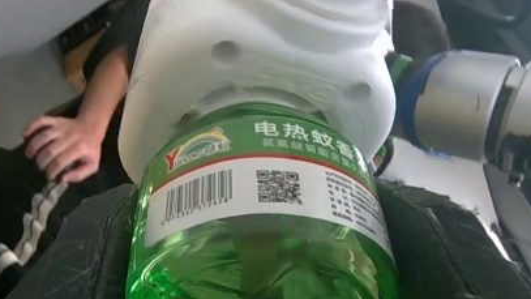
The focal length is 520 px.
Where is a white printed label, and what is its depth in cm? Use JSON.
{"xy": [242, 187], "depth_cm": 6.9}
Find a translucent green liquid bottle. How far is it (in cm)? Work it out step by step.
Pixel: (261, 263)
Endpoints: (135, 237), (386, 237)
Span in pixels = 386 − 135 = 251 px
Actual span ≈ 3.6 cm
Depth = focal length × actual span ÷ span in pixels = 520 × 3.6 ÷ 251 = 7.5 cm
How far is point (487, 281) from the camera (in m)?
0.06
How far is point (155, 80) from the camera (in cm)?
9.6
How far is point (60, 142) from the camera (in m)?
0.74
